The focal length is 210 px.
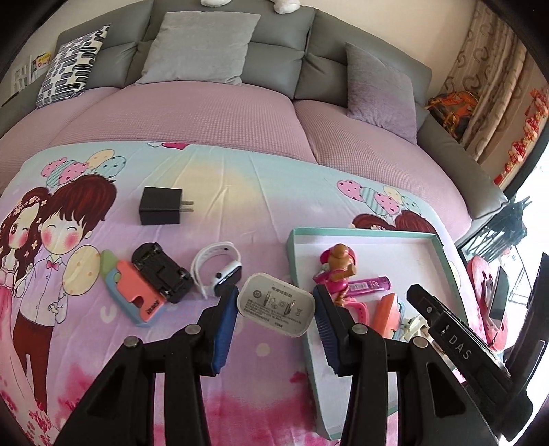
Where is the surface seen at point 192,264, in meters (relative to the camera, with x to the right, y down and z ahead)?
(-0.081, 0.028, 0.199)

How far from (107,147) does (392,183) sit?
67.4 centimetres

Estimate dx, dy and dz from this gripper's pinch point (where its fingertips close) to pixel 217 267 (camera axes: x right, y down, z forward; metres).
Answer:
(-0.061, -0.001, 0.092)

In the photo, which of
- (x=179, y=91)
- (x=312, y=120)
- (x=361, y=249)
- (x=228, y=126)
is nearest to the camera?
(x=361, y=249)

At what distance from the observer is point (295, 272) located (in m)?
0.21

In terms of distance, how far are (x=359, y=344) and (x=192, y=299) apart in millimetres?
173

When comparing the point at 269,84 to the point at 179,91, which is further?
the point at 269,84

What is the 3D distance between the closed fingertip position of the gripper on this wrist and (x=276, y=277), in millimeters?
103

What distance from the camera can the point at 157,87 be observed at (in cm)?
48.6

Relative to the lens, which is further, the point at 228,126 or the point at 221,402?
the point at 228,126

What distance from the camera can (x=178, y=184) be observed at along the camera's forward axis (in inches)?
10.70

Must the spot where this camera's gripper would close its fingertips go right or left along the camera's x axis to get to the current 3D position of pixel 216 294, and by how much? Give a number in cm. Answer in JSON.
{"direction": "left", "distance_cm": 5.5}

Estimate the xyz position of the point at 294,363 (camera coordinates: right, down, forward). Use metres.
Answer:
(0.020, 0.126, 0.181)

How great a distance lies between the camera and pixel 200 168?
300 millimetres

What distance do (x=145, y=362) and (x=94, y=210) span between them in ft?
0.84

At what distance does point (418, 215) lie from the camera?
379mm

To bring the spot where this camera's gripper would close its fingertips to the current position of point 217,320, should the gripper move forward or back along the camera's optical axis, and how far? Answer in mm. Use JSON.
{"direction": "back", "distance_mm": 47}

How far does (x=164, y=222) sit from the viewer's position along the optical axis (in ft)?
0.76

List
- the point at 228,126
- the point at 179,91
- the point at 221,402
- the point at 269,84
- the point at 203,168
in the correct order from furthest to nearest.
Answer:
the point at 269,84 > the point at 179,91 > the point at 228,126 > the point at 203,168 > the point at 221,402

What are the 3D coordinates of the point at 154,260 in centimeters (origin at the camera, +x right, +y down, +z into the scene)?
(-11.9, 2.4, 18.6)

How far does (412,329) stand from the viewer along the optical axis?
198 mm

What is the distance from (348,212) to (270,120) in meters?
0.33

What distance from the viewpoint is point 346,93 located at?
71.7 cm

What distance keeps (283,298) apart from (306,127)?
635 millimetres

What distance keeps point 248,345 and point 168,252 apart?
0.13m

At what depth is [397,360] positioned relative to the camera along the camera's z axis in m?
0.06

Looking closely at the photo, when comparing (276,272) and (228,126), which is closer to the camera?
(276,272)
